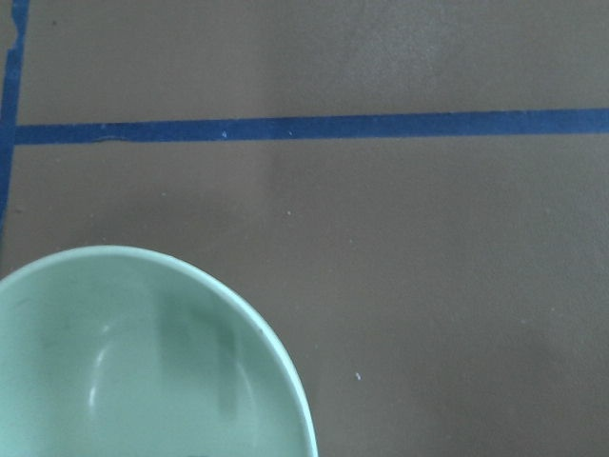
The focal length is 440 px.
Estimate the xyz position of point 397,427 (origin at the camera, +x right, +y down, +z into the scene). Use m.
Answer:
(0.036, 0.078, 0.171)

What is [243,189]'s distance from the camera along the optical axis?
0.192 m

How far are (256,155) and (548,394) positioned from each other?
0.149 meters

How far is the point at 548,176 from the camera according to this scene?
0.172 m

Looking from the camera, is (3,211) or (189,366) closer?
(189,366)

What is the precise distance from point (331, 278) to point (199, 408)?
76 mm

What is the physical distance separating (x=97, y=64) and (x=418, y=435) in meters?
0.218

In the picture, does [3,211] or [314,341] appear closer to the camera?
[314,341]

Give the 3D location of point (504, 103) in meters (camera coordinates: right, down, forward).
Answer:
(0.081, -0.050, 0.178)

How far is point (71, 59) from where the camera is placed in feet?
0.701

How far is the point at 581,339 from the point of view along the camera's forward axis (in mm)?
164

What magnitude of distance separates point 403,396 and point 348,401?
0.022 metres

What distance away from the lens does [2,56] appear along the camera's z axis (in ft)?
0.723

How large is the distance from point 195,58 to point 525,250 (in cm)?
16.5

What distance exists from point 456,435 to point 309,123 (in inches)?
5.45

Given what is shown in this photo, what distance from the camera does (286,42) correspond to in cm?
19.6

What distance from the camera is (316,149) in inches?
7.43

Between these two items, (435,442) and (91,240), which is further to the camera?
(91,240)

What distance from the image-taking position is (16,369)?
0.170 m

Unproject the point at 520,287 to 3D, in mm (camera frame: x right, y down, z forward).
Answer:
(83, 23, 170)

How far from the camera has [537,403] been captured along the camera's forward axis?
0.165 meters
